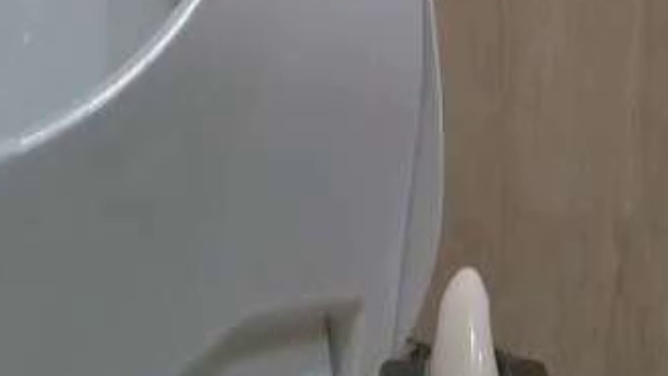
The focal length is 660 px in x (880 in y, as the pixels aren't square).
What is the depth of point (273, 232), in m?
0.214
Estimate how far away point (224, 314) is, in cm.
20.8
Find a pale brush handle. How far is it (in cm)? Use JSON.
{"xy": [459, 358], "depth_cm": 18.3}
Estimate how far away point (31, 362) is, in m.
0.165
